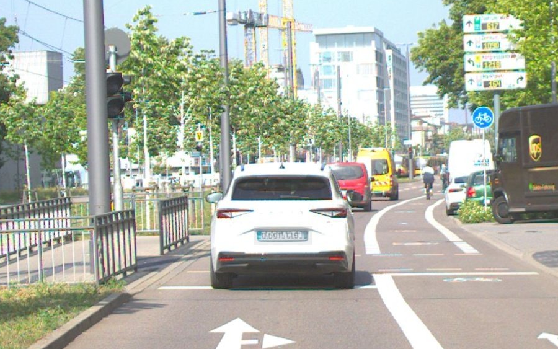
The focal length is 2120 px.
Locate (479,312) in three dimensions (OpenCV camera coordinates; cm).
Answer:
(210, 143, 2224)

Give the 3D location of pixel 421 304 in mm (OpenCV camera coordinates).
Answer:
(1574, 1429, 23434)

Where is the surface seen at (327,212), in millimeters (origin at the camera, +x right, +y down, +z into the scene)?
(582, 458, 25669)

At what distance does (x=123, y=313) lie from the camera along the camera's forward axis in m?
22.2

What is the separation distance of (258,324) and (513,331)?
2.52 metres

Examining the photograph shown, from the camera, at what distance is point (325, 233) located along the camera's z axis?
25.7 m

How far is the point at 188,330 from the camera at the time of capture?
64.5 ft

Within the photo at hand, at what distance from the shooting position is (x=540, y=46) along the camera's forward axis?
2313 inches

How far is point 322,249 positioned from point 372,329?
5.51 meters

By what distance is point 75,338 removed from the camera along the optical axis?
59.5 ft

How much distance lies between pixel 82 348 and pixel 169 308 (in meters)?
4.88

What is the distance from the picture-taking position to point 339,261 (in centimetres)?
2576

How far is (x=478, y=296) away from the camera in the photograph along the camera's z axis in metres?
24.7

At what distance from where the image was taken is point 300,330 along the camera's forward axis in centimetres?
1973

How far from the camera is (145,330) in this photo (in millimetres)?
19636

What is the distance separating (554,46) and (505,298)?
3558cm
